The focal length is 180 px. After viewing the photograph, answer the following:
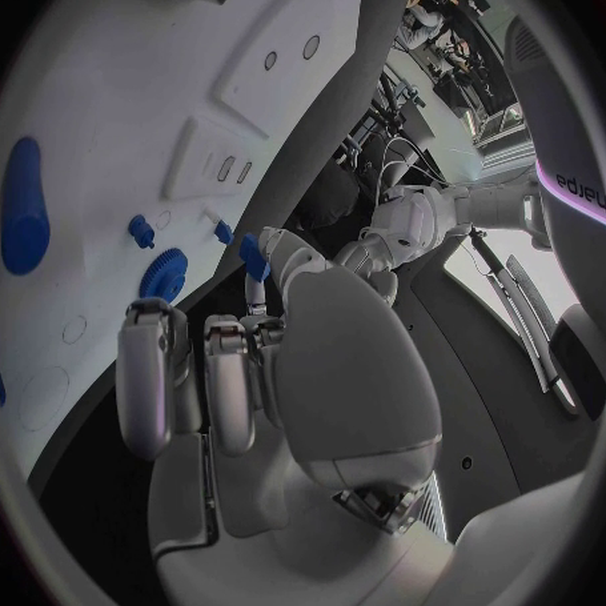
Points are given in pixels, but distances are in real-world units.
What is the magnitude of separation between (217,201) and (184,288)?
124 millimetres

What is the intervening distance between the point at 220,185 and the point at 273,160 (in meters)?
0.13

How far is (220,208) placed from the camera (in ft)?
0.64

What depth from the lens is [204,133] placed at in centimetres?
9.3

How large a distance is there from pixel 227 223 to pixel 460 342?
79.94 inches

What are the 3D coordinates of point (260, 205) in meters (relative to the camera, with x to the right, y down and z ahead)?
(-0.085, -0.156, 0.332)

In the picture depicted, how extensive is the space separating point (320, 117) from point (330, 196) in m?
1.04

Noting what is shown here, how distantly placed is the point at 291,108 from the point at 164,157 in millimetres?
152

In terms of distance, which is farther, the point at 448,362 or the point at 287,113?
the point at 448,362

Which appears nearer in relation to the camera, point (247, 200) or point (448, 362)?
point (247, 200)

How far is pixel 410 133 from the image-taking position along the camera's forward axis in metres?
1.02

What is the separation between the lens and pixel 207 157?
11.2cm

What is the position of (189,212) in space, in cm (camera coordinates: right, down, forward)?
(-10.9, -7.0, 14.4)

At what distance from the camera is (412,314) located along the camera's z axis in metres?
2.15

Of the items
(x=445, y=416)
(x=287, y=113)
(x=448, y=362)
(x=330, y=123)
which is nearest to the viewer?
(x=287, y=113)

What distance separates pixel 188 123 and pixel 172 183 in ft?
0.12

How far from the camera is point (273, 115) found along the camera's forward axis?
0.14 meters

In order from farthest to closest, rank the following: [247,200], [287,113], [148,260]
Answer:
[247,200], [287,113], [148,260]

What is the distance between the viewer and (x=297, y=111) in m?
0.18

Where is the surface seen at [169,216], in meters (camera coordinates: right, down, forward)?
(-0.113, -0.059, 0.120)

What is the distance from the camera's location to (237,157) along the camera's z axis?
0.15 meters

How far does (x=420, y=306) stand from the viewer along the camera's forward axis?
6.894 feet

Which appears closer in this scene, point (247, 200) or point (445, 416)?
point (247, 200)
